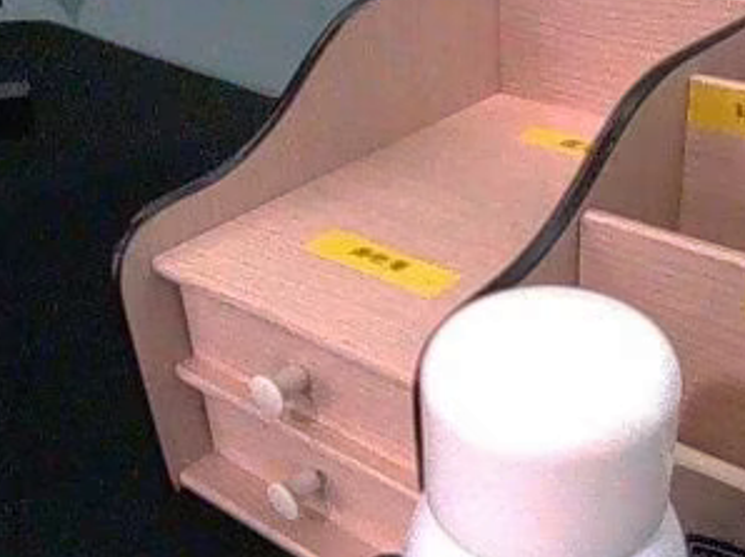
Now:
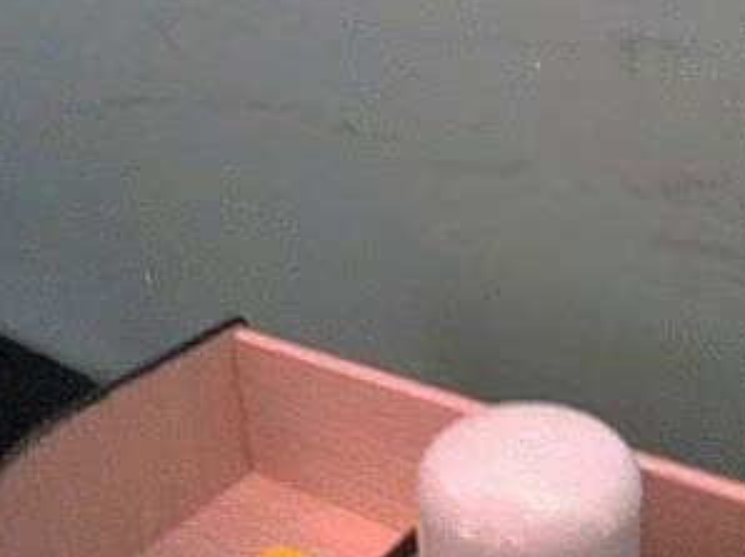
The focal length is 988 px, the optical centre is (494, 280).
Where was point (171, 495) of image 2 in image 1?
[447, 87]
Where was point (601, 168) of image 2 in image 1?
out of view
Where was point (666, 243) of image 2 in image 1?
out of view
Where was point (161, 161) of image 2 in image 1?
out of view
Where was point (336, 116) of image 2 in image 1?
out of view
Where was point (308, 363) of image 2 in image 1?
out of view
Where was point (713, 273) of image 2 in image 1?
out of view
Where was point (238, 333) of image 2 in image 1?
out of view
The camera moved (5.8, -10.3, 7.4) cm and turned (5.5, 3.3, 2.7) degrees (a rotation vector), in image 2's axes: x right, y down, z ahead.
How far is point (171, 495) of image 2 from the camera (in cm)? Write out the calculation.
In image 1: (447, 87)
Lens distortion: small
Without the rotation = (447, 87) rotated by (-5.5, -3.3, -2.7) degrees = (384, 187)
Parallax in y = 187 − 495 = -308 px
Pixels from centre = 187 − 280 = -93 px
Depth = (focal length × move down − pixels from centre × move ahead) ÷ parallax = (988 × (-10.3) − (-93) × 7.4) ÷ (-308) = (-10176.4 − (-688.2)) ÷ (-308) = -9488.2 ÷ (-308) = 30.8 cm
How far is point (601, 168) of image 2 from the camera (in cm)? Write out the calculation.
In image 1: out of view, so can't triangulate
Depth by eye ≈ 31.0 cm
